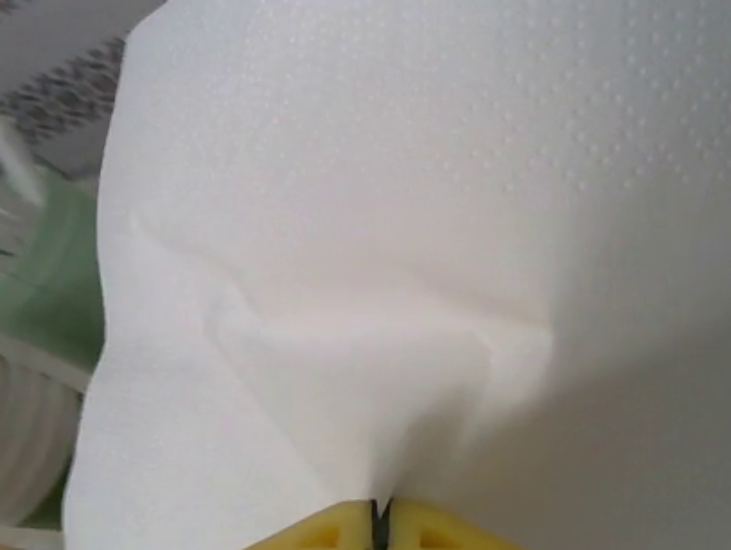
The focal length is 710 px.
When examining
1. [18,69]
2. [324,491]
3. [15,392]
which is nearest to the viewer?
[324,491]

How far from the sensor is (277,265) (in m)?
0.104

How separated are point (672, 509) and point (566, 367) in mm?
29

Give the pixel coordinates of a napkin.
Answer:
(559,160)

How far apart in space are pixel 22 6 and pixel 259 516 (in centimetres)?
64.3

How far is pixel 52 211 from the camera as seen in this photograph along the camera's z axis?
41.5 centimetres

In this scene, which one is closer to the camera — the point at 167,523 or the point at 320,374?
the point at 320,374

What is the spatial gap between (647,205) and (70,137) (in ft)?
2.676

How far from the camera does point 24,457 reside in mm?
368

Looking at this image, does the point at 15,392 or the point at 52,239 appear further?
the point at 52,239

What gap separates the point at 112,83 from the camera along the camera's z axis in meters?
0.691

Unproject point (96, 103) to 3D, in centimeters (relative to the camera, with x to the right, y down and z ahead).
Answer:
(-27.5, -17.5, 72.4)

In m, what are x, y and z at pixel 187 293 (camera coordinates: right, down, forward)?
(-0.030, 0.003, 0.120)

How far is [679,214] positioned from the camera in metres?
0.078

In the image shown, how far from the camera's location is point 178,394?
0.123 m

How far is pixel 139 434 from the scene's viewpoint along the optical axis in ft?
0.427

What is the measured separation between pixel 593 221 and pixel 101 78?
2.274 ft

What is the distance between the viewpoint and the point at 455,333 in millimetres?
89
